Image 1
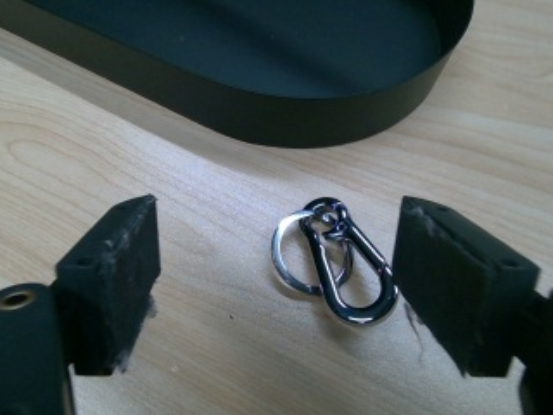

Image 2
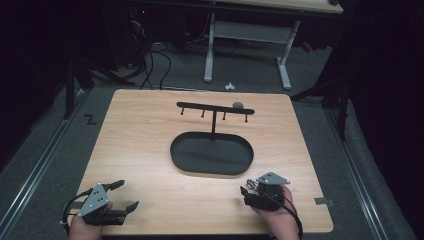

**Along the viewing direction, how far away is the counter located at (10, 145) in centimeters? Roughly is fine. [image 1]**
Roughly 15 cm

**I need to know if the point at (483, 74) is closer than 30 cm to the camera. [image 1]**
Yes

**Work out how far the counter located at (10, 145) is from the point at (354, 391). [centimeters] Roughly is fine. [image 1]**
Roughly 17 cm

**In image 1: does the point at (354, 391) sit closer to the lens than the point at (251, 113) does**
Yes

